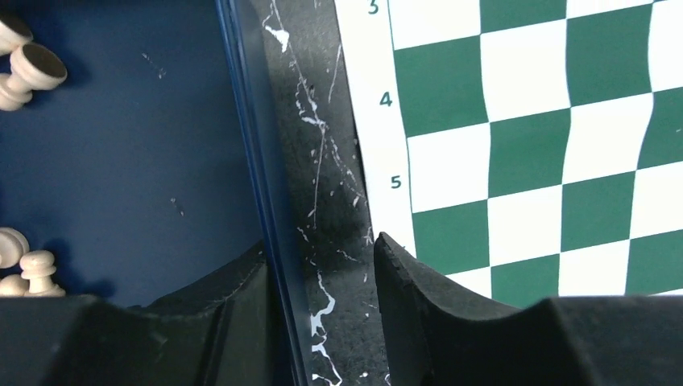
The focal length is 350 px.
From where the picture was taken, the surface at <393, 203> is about 6 inches away.
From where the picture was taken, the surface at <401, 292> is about 3 inches away.
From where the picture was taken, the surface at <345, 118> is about 6 inches away.
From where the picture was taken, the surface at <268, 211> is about 4 inches away.
